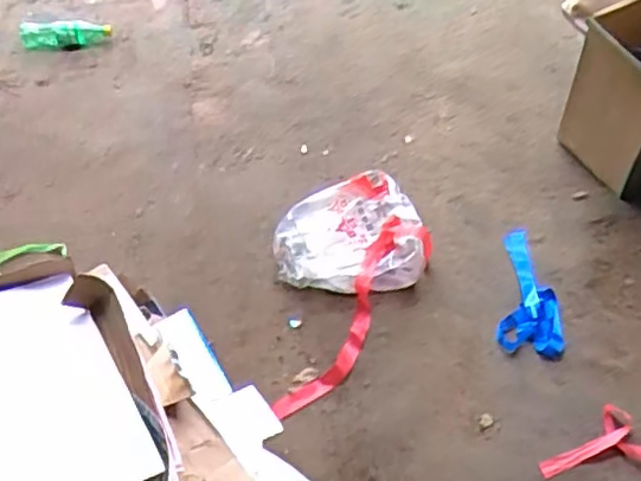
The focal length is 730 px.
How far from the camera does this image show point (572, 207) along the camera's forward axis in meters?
1.535

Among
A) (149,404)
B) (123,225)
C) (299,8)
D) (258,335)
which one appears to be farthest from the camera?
(299,8)

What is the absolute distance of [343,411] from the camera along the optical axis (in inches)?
50.25

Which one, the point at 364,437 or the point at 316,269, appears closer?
the point at 364,437

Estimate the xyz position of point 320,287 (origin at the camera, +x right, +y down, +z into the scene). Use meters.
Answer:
(0.000, 0.092, 1.426)

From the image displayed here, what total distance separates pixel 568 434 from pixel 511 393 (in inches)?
4.55

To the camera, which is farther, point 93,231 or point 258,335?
point 93,231

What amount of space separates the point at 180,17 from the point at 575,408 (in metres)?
1.412

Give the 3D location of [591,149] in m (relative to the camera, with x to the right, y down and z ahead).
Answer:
(0.590, -0.197, 1.558)

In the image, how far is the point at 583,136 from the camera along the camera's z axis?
61.20 inches

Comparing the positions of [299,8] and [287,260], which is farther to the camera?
[299,8]

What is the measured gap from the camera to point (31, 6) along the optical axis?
219.6 cm

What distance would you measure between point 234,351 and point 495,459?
1.685ft

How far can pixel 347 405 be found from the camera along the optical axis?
4.209 feet

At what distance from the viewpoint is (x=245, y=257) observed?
1490 mm

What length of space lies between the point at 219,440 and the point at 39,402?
0.885 feet

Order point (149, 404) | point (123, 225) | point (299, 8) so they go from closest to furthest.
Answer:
1. point (149, 404)
2. point (123, 225)
3. point (299, 8)

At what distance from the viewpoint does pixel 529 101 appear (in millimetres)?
1666

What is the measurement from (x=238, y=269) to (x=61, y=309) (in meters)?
0.440

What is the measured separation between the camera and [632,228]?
4.956 feet

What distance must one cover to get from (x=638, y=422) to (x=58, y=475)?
0.951 metres

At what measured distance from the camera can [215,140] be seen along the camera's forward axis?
1.746 meters

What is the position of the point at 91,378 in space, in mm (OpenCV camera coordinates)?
(-341, 206, 1104)
